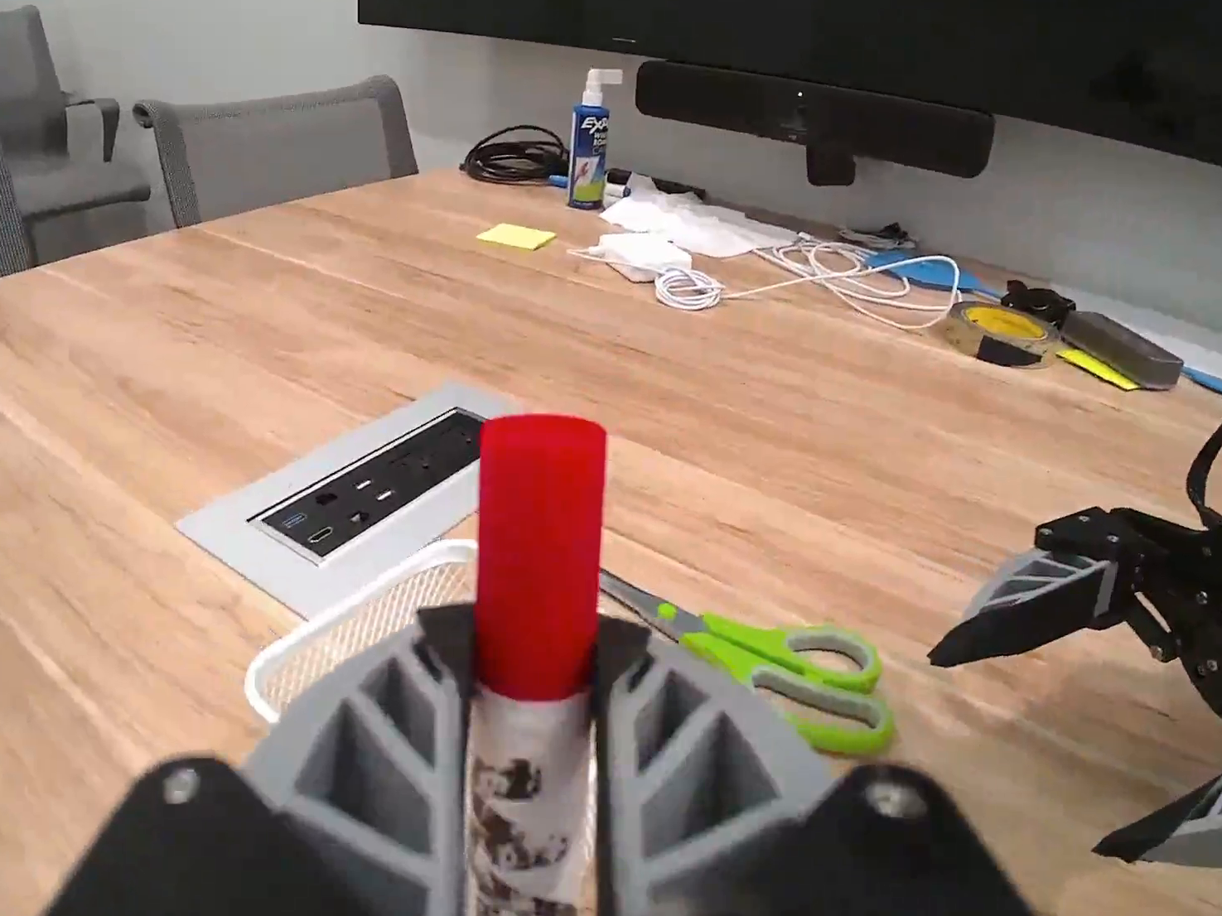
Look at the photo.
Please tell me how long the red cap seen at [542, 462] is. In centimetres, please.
3.8
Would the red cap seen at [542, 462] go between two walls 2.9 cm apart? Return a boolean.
true
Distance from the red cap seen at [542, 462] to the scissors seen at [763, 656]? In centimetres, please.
31.9
